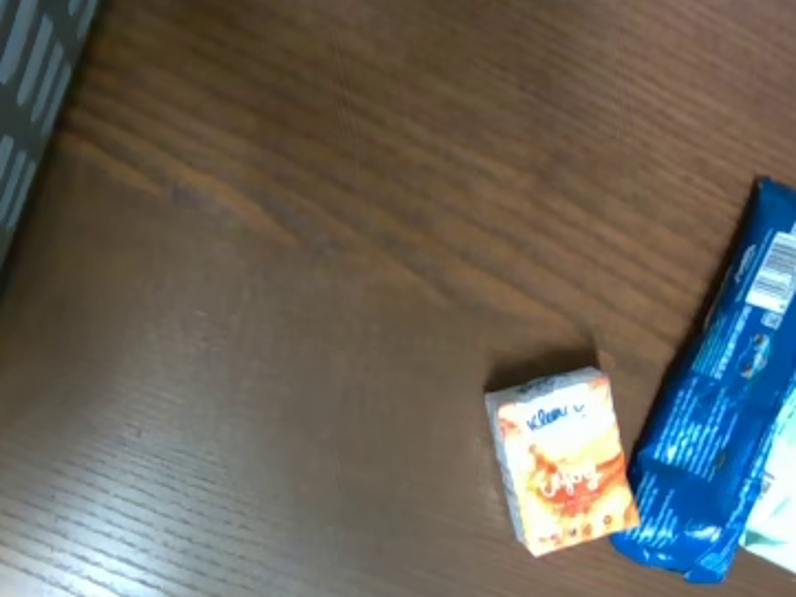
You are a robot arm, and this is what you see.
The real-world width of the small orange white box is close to fifty-five millimetres.
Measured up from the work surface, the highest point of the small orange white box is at thirty millimetres.
